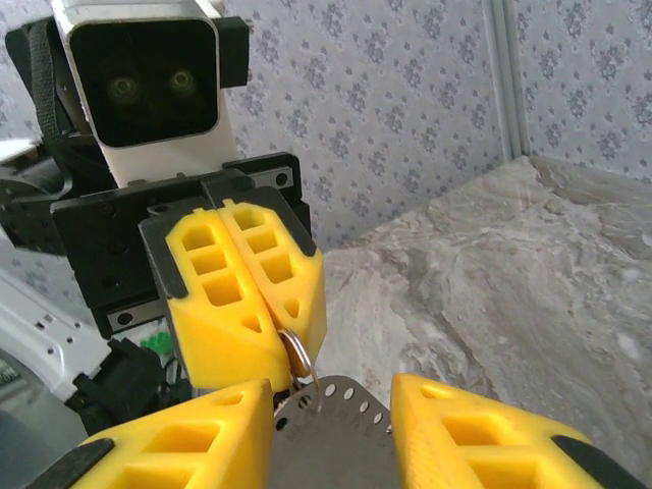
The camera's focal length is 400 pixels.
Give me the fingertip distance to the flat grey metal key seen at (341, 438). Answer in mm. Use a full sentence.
From the fingertips, the distance to the flat grey metal key seen at (341, 438) comes to 27mm.
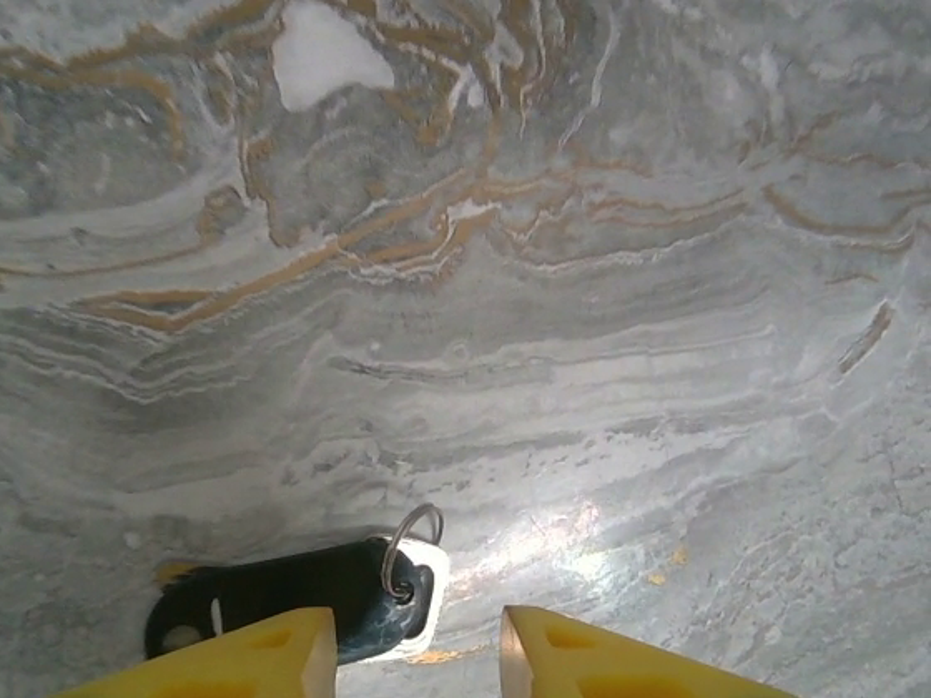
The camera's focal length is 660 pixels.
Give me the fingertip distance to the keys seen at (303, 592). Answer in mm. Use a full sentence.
From the fingertips, the distance to the keys seen at (303, 592) comes to 32mm.
